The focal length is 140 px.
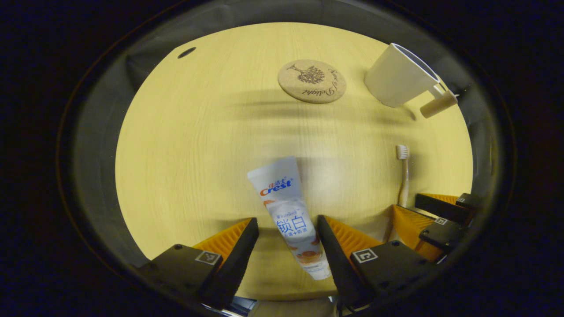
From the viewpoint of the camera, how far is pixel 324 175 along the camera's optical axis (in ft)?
0.344

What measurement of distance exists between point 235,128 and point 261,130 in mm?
22

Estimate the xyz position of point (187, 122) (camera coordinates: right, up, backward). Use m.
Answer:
(-0.094, 0.043, -0.112)

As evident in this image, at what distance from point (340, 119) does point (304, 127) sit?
32 millimetres

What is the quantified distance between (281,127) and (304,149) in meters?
0.026

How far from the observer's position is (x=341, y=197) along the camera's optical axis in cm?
10.3

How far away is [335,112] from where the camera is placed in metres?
0.105

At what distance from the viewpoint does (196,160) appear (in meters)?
0.110

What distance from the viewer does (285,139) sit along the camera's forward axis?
106 millimetres

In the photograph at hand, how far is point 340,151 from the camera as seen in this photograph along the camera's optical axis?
104 mm

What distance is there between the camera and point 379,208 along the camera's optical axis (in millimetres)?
102

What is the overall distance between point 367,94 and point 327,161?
0.090m

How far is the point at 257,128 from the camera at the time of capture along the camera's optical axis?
0.353 feet

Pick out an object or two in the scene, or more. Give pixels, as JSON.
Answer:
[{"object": "pale wood counter", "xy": [185, 145]}, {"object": "toothpaste", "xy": [291, 215]}]

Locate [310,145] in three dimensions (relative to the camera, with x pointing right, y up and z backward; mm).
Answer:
(22, 13, -105)
